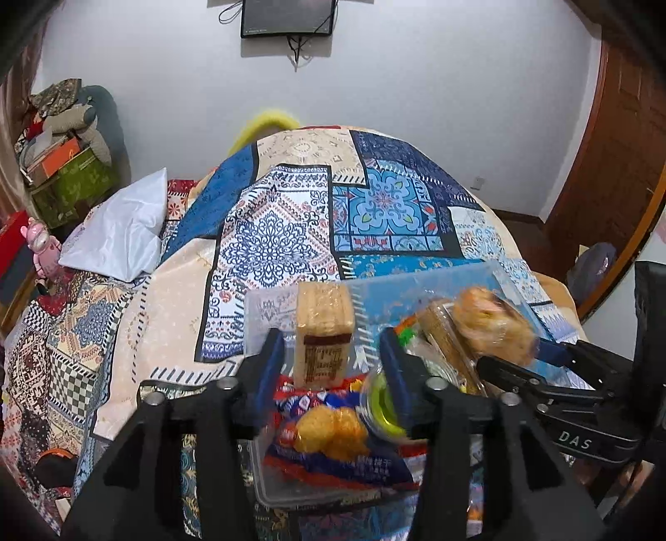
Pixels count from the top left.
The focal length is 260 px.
1. farther from camera: the point at (130,246) or the point at (402,54)?
point at (402,54)
2. closer to camera: the point at (388,370) or the point at (219,417)?
point at (219,417)
3. Quick one: the point at (499,407) nearer the lens than the point at (178,229)? Answer yes or no.
yes
4. What's the camera's distance to the point at (143,291), in meters? No need to be exact.
0.28
5. Straight-line distance, the point at (143,291) to the point at (499,407), in meters? No need to be exact.
0.38
